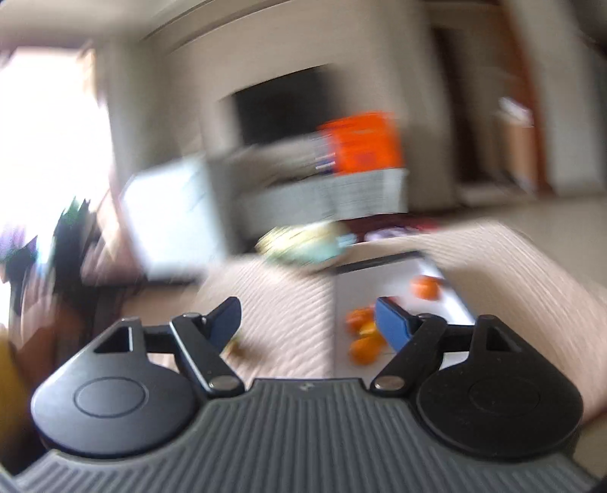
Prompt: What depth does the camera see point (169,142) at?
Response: Roughly 249cm from the viewpoint.

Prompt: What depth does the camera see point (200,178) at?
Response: Roughly 187cm from the viewpoint.

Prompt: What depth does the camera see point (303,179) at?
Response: Roughly 208cm from the viewpoint.

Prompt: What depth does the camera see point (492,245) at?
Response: Roughly 50cm from the viewpoint.

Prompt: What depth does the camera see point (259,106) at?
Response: Roughly 218cm from the viewpoint.

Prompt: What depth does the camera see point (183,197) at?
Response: Roughly 194cm from the viewpoint.

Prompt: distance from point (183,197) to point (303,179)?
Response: Estimated: 92cm.

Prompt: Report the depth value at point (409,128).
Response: About 203cm.

